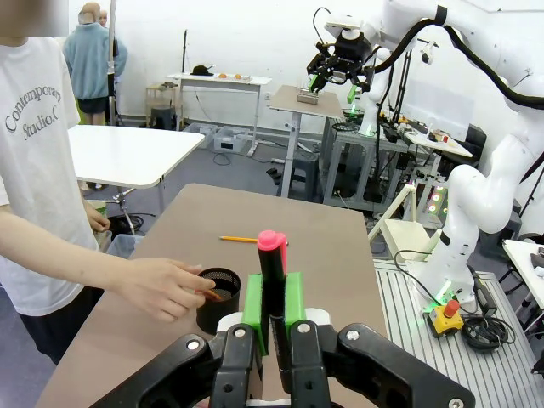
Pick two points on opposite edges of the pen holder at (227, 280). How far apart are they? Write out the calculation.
True size ≈ 10.8 cm
Opposite edges: (217, 326), (220, 267)
Size in the image = √((220 - 217)² + (326 - 267)²) = 59 px
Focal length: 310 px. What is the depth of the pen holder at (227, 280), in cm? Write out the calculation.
Depth = focal length · true size / size in the image = 310 · 10.8 / 59 = 56.7 cm
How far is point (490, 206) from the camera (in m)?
0.63
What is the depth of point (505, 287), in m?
1.95
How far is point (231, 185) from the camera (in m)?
3.05
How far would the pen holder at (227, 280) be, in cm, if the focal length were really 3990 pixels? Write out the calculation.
Depth = focal length · true size / size in the image = 3990 · 10.8 / 59 = 730.4 cm
